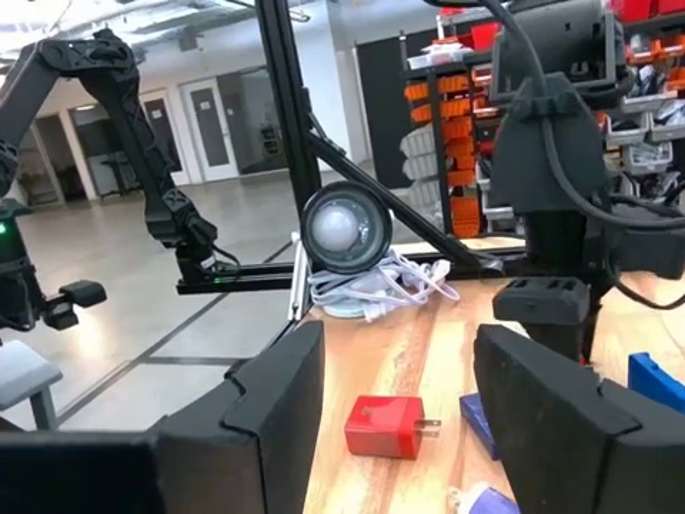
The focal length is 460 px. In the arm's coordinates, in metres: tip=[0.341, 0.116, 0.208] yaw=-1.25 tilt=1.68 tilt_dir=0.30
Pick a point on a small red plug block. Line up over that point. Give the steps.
Small red plug block: pixel (387, 423)
Spot straight below the gripper: below the picture
Gap right in the picture ≈ -0.015 m
Gap up in the picture ≈ 0.216 m
Picture right, in the arm's axes = (cos(yaw), sin(yaw)) = (cos(-1.25), sin(-1.25)) = (0.315, -0.949)
Picture up, in the arm's axes = (-sin(yaw), cos(yaw)) = (0.949, 0.315)
Move = gap right · picture right + gap up · picture up = -0.015 · (0.315, -0.949) + 0.216 · (0.949, 0.315) = (0.200, 0.082) m
Target = tip + move = (0.341, 0.116) + (0.200, 0.082) = (0.541, 0.198) m
Distance to move = √(0.200² + 0.082²) = 0.216 m
Lined up before the move (within 0.02 m)? 0.216 ≥ 0.02, so no
